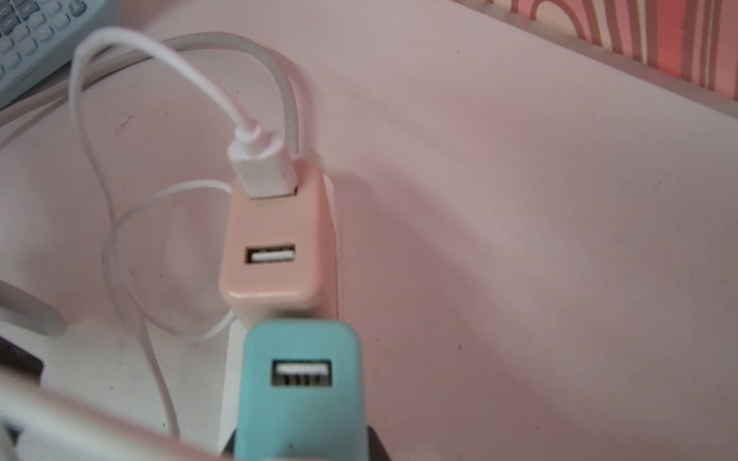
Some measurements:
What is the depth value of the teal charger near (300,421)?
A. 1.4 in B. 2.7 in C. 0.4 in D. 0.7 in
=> B
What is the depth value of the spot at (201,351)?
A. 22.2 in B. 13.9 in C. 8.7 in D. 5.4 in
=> D
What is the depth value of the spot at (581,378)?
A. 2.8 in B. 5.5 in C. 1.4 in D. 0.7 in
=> B
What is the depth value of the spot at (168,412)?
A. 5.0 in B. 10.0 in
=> A
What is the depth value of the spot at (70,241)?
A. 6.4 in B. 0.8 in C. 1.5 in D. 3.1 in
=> A
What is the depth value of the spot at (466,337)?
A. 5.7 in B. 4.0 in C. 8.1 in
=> A
